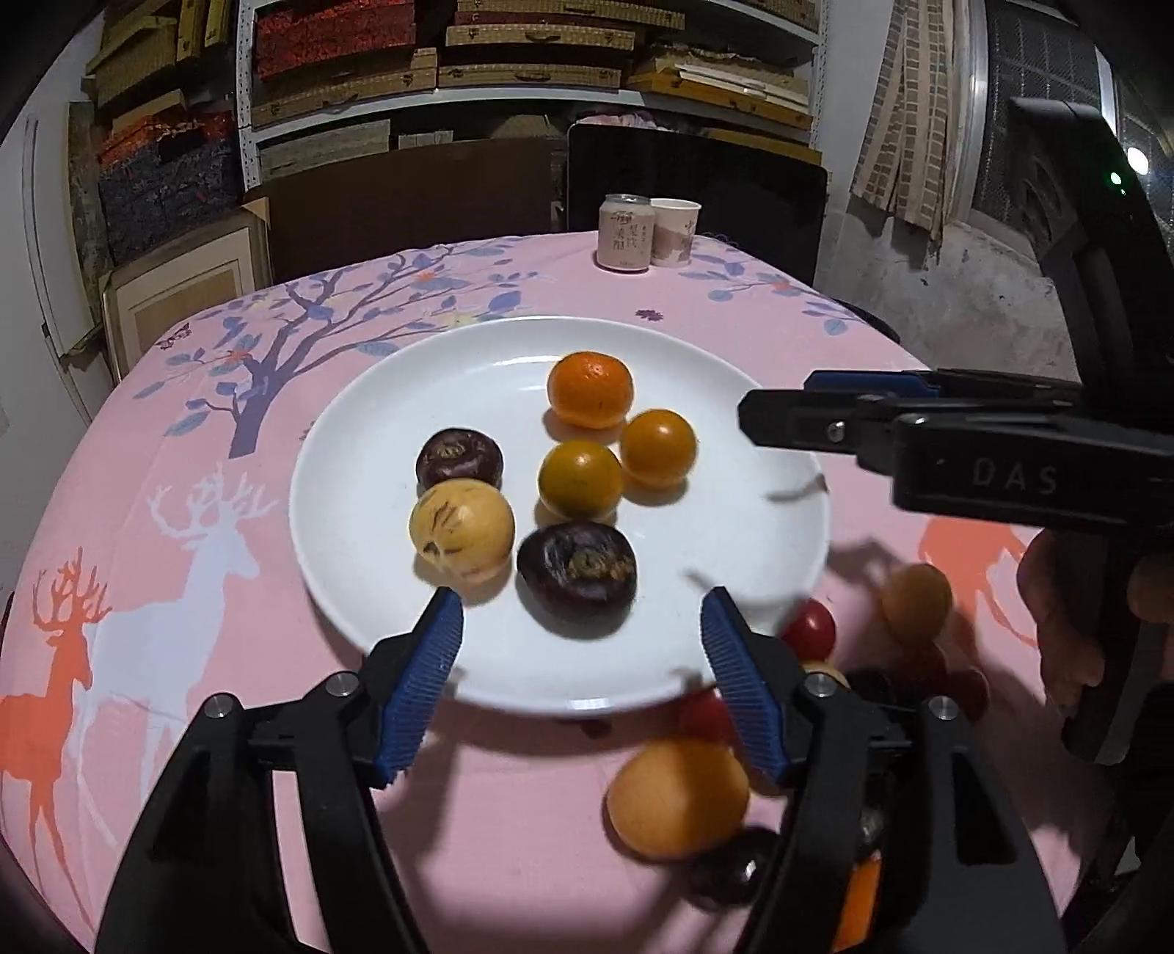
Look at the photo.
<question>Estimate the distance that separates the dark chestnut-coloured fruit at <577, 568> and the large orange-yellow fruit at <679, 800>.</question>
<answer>3.5 inches</answer>
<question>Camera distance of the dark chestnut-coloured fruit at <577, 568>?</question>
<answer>6.4 inches</answer>
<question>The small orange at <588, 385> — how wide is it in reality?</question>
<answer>1.8 inches</answer>
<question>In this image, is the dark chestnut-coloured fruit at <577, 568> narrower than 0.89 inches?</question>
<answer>No</answer>
